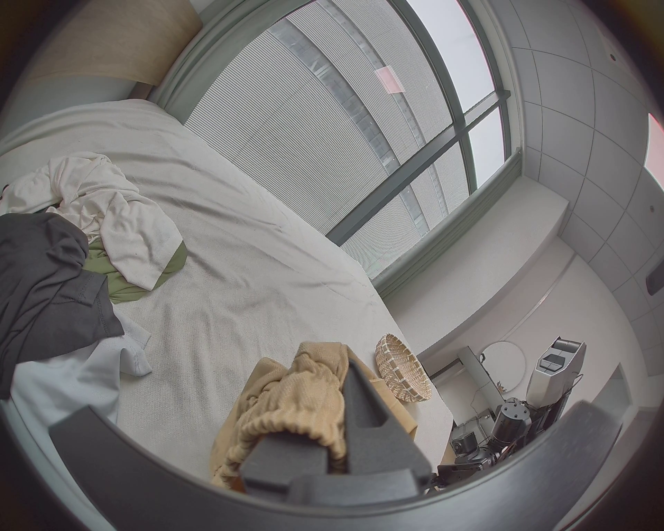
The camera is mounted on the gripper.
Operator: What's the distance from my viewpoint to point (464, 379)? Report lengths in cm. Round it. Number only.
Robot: 172
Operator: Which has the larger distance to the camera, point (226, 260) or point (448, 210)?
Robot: point (448, 210)
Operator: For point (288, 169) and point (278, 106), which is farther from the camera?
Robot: point (288, 169)
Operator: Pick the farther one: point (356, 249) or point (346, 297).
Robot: point (356, 249)
